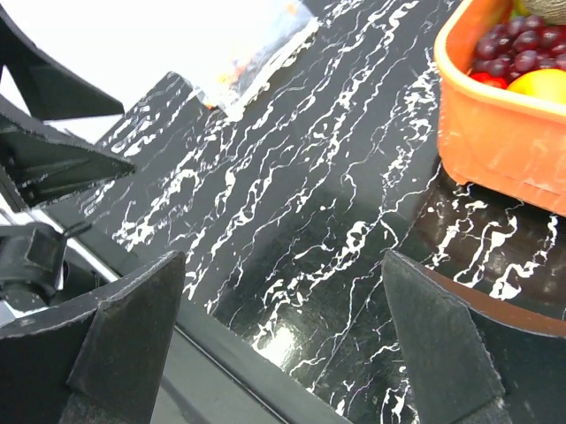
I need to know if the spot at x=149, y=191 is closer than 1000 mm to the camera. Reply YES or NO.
YES

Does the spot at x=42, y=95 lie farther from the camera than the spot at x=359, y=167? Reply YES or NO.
NO

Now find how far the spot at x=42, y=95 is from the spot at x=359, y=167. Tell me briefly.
Looks like 368 mm.

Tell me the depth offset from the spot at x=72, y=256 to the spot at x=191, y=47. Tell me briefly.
Roughly 129 mm farther from the camera.

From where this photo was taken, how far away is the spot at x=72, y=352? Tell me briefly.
Approximately 72 mm.

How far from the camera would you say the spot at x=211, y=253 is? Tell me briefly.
That's 476 mm.

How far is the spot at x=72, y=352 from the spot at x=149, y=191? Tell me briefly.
approx 527 mm

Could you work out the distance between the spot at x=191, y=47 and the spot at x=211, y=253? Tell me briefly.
It comes to 419 mm.

